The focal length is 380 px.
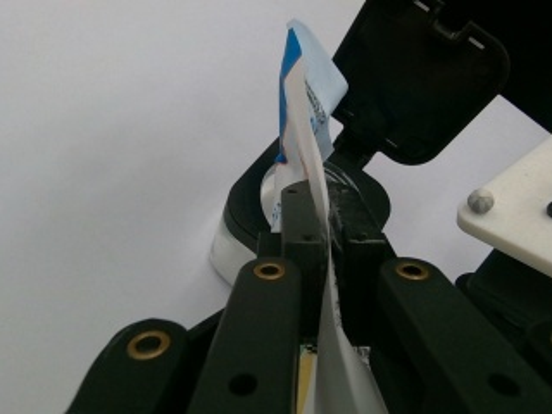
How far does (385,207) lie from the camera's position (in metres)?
0.201

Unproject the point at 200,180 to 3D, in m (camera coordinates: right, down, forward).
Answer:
(-0.054, -0.019, 0.271)

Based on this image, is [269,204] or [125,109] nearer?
[269,204]

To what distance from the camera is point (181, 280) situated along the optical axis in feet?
0.770

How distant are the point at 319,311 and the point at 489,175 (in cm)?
34.3

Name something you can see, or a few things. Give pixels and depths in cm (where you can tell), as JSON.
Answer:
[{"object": "round black container", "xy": [247, 233], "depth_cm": 17.3}, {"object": "pouch", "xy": [306, 104]}]

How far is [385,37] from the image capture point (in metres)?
0.175

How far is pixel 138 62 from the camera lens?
1.001 feet

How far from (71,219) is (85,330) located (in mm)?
69

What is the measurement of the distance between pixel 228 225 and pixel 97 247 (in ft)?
0.330

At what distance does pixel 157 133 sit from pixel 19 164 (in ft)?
0.296

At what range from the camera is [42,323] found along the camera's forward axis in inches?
8.01

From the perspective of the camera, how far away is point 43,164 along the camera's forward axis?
0.244m

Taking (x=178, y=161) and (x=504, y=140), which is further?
(x=504, y=140)

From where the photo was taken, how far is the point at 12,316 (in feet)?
0.660

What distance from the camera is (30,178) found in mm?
238

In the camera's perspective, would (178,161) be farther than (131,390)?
Yes

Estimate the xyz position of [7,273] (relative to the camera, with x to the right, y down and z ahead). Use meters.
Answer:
(-0.151, 0.037, 0.210)
